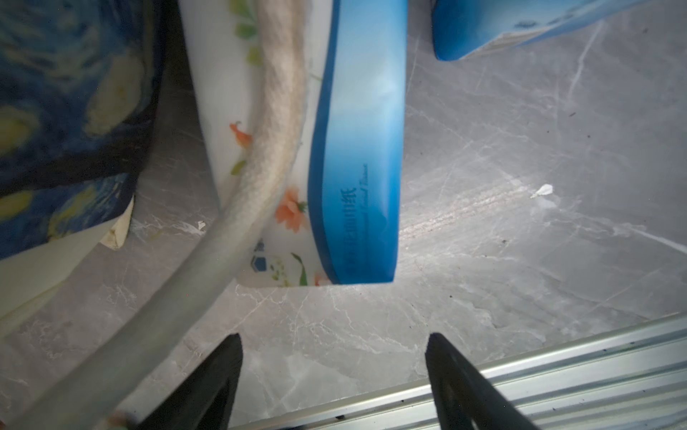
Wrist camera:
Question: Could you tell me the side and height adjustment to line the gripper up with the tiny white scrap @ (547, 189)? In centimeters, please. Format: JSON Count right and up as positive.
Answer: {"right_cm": 13.8, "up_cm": 2.9}

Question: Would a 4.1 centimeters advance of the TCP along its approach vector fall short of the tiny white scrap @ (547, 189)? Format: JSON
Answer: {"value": true}

